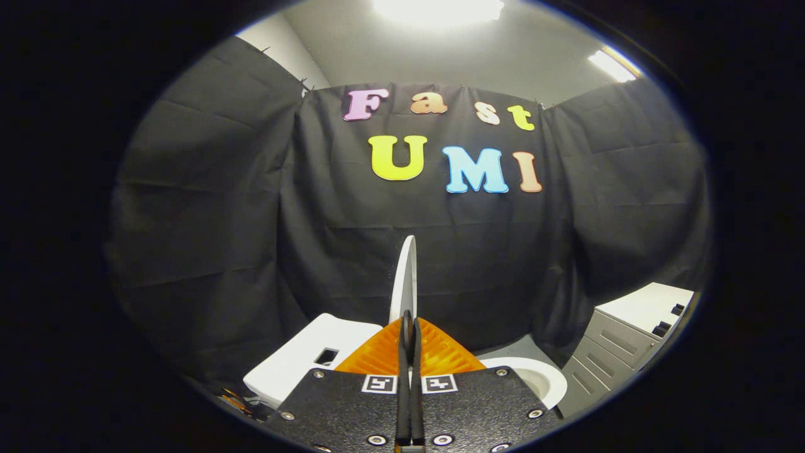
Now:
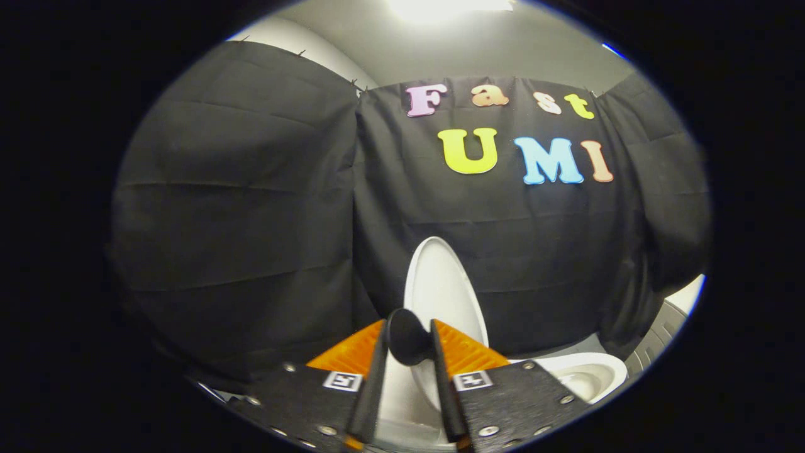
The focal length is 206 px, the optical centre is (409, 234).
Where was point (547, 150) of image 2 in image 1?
[475, 159]
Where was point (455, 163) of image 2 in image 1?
[380, 169]
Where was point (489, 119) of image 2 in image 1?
[422, 127]
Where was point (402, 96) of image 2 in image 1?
[344, 99]
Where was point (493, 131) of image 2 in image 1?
[424, 139]
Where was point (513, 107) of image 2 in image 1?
[450, 116]
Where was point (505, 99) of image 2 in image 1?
[444, 108]
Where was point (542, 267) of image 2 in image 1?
[462, 272]
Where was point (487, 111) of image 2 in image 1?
[423, 119]
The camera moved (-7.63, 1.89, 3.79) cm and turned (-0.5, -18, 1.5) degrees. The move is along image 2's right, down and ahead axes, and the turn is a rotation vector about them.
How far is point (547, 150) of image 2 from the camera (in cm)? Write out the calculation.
Same point in image 1: (475, 159)
Lens distortion: too large to triangulate
Estimated depth: about 85.3 cm
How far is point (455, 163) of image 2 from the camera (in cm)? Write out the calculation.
Same point in image 1: (380, 169)
Lens distortion: too large to triangulate
Estimated depth: about 98.6 cm
